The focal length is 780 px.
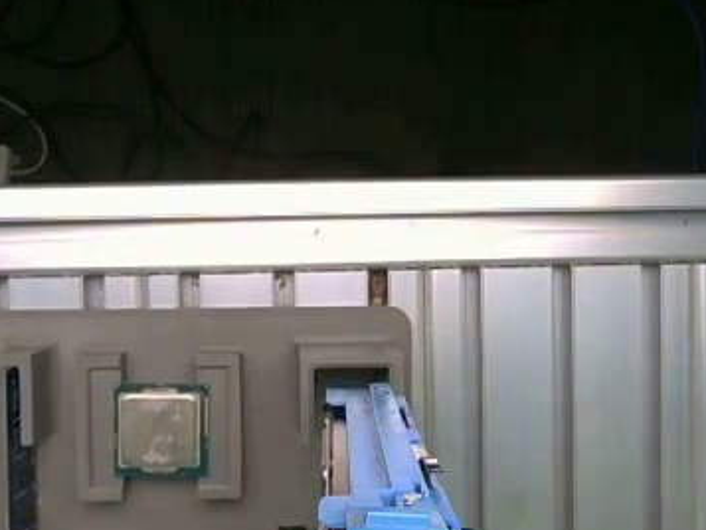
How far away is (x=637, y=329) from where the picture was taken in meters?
0.344

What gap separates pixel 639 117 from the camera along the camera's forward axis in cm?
119.1

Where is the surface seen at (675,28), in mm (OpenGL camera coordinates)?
(492, 361, -1189)

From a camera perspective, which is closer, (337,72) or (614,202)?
(614,202)

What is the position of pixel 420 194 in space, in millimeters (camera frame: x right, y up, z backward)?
(29, 30, -335)

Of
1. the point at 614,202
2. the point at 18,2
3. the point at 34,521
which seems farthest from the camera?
the point at 18,2

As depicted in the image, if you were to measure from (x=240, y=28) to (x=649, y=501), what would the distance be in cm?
96.7

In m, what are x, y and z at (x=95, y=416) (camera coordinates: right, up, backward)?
(-0.102, -0.060, -0.310)

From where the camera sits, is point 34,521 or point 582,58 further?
point 582,58

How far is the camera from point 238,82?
1.150 m

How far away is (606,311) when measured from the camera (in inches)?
13.48

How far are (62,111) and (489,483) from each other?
38.92 inches

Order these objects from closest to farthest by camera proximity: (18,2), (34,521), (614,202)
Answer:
(34,521), (614,202), (18,2)

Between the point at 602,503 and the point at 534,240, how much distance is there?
120mm

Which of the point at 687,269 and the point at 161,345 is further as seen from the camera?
the point at 687,269

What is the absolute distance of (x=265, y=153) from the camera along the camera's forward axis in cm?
115.5

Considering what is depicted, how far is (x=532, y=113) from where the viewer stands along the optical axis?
3.869 feet

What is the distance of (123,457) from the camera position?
0.310 metres

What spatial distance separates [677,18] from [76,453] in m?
1.158

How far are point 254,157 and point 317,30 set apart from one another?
21.0 cm

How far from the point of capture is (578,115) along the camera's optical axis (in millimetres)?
1184

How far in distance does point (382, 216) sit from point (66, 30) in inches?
38.11

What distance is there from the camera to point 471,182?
13.23 inches
